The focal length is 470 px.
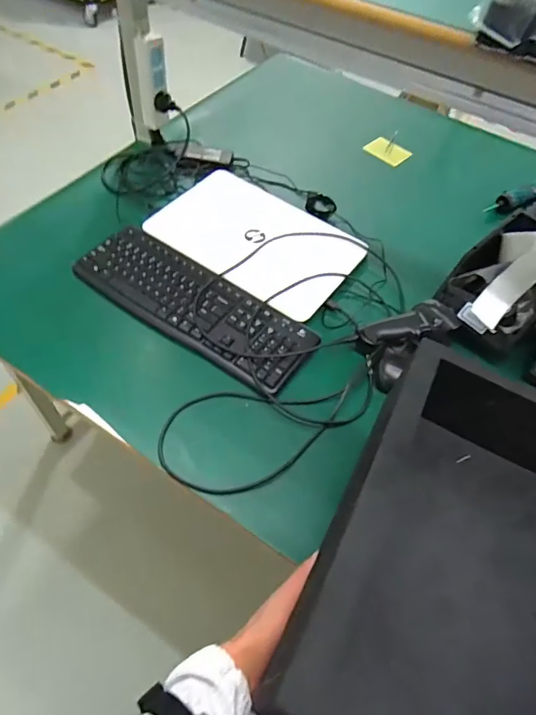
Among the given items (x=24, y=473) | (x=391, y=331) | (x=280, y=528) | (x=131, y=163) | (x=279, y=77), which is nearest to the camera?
(x=280, y=528)

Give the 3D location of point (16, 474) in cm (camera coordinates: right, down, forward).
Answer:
(-80.0, 37.1, 148.3)

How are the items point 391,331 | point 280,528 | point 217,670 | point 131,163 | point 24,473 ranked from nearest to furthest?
point 217,670 → point 280,528 → point 391,331 → point 131,163 → point 24,473

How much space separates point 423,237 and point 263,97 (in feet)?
1.702

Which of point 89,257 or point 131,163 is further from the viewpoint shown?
point 131,163

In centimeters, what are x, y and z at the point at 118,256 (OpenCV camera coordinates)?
(-26.9, -18.2, 84.1)

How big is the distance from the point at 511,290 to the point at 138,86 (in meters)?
0.822

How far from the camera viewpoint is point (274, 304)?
0.807 m

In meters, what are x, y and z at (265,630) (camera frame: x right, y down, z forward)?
(-0.002, 0.244, 0.417)

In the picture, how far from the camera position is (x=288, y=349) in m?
0.751

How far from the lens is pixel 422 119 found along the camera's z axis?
1.081 meters

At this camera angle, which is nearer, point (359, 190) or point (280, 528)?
point (280, 528)

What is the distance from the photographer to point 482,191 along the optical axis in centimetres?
98.8

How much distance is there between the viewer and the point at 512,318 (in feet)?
2.538

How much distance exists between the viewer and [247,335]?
764mm

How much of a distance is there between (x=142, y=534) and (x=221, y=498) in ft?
2.541

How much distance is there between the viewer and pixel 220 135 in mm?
1137

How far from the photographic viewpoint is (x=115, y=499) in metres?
1.311

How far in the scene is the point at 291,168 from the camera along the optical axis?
1177 millimetres

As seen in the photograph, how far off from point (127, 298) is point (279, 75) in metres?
0.708

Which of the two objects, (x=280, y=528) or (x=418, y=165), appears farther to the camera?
(x=418, y=165)

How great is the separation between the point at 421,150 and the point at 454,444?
80.4 cm

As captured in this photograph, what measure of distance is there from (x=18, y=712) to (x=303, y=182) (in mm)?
1475
